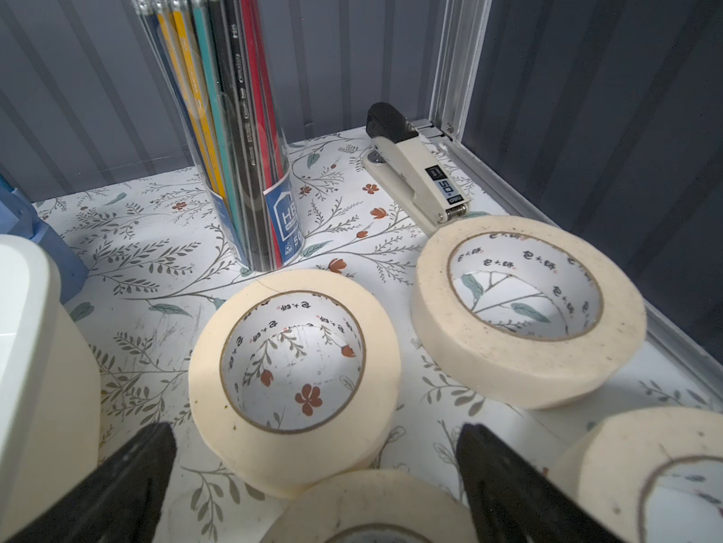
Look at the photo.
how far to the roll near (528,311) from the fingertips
around 7.3 inches

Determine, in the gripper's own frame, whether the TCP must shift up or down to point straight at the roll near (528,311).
down

